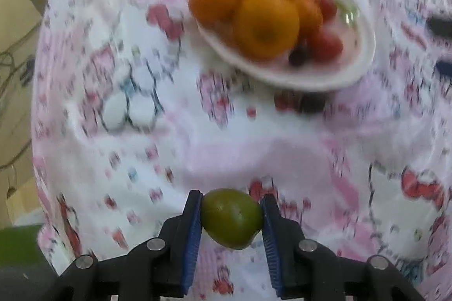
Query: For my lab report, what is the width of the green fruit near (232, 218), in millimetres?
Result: 30mm.
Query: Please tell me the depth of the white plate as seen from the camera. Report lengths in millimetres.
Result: 210mm.
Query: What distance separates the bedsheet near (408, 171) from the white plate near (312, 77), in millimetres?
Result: 138mm.
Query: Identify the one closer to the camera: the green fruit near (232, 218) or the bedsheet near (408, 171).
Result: The green fruit.
